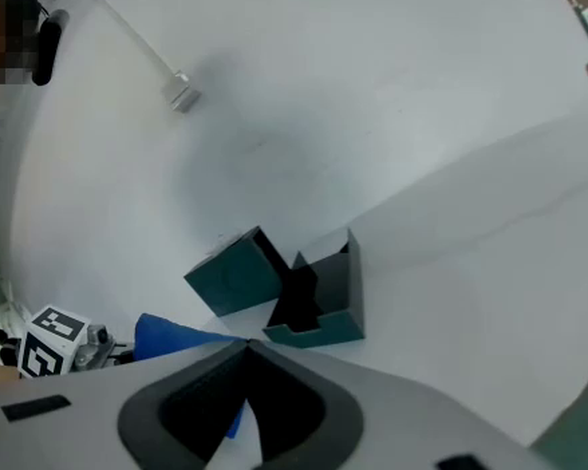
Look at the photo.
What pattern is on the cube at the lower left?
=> Black-and-white square markers
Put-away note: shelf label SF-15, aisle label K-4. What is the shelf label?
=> SF-15
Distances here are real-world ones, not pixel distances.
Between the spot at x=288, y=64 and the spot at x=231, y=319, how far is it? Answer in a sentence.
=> The estimated distance from the spot at x=288, y=64 to the spot at x=231, y=319 is 65.9 cm.
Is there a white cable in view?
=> Yes, a white cable with a plug at its end is near the top left.
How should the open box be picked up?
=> Grip one of its thin side walls gently so that it doesn't bend or get crushed.
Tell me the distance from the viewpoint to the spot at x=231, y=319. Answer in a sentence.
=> The range from the camera to the spot at x=231, y=319 is 44.6 cm.
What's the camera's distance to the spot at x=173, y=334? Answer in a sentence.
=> The distance between the camera and the spot at x=173, y=334 comes out to 19.2 cm.
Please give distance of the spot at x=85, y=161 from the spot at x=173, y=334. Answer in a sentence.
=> The spot at x=173, y=334 lies at a distance from the spot at x=85, y=161 of about 85.7 cm.
